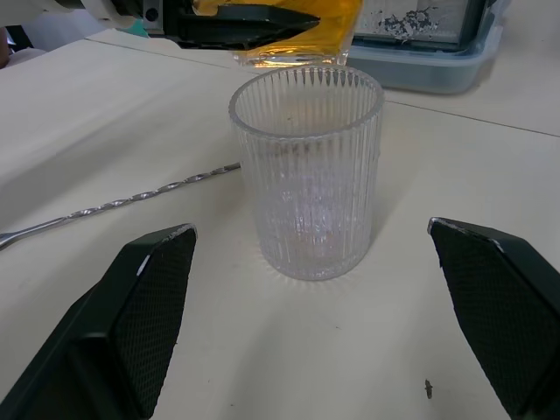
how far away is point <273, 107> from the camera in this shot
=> about 177 mm
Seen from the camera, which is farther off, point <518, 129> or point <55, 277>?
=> point <518, 129>
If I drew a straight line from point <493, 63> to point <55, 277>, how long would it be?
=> about 427 mm
